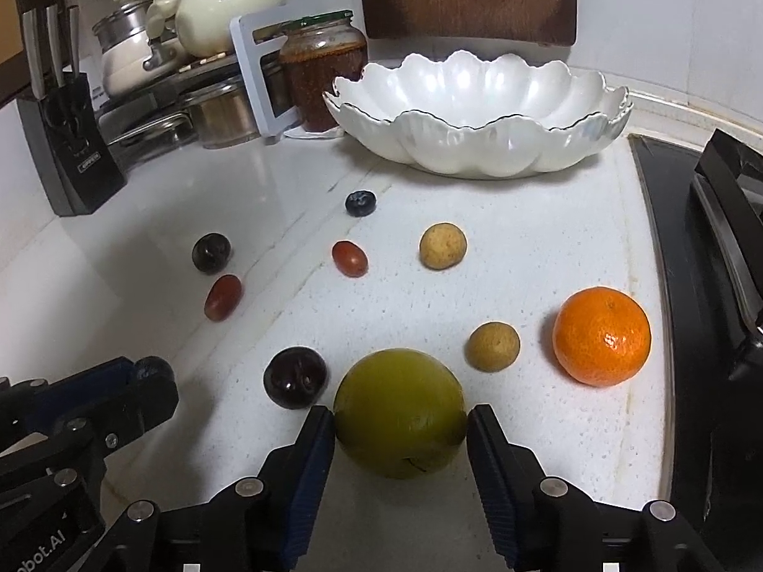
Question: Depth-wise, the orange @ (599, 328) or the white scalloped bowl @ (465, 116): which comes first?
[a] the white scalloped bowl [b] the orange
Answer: b

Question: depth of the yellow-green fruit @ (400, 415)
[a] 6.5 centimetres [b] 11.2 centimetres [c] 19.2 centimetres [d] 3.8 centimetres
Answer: b

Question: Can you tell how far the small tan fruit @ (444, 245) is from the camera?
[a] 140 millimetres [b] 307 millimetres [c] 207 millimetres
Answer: c

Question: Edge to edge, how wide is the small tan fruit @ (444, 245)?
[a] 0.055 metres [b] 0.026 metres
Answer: b

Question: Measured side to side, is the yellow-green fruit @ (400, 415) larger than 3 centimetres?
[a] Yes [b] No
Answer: a

